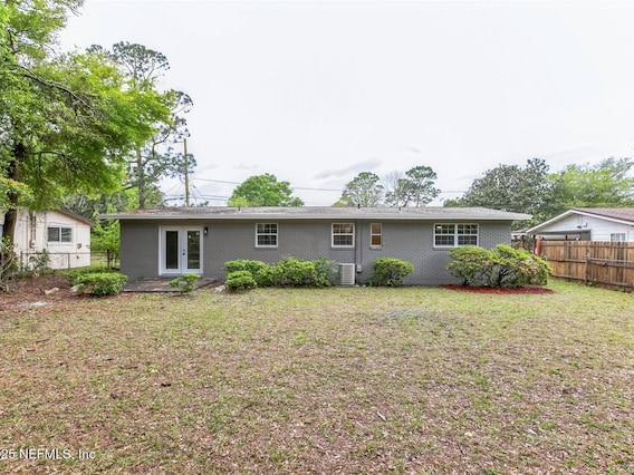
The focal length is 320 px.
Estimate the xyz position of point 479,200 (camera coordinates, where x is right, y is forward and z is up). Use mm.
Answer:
(16561, 31407, 3805)

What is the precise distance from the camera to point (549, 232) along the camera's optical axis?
57.7 ft

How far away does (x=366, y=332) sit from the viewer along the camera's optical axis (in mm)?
5329

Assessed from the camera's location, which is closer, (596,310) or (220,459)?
(220,459)

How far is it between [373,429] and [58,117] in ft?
38.5

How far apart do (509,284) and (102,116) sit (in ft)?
46.4

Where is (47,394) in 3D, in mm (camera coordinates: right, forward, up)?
(-2714, 3322, -1583)

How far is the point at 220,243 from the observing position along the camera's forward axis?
11798 millimetres

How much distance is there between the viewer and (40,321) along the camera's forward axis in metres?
6.31

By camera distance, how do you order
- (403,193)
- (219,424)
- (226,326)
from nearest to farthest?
(219,424)
(226,326)
(403,193)

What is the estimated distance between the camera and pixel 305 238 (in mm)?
11611

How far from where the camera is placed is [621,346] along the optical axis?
4497mm

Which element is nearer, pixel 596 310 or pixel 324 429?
pixel 324 429

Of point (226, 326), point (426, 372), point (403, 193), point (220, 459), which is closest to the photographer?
point (220, 459)

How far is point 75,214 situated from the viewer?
17537mm

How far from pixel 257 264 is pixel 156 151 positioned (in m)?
15.6

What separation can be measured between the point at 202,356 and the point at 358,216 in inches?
298

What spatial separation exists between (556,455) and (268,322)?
4668mm

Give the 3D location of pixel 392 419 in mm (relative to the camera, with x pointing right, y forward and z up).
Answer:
(658, 2716, -1585)

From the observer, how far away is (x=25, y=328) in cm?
586

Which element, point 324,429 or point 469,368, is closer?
point 324,429

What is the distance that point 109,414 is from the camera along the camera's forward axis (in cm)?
291

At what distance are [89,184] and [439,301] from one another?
13326mm
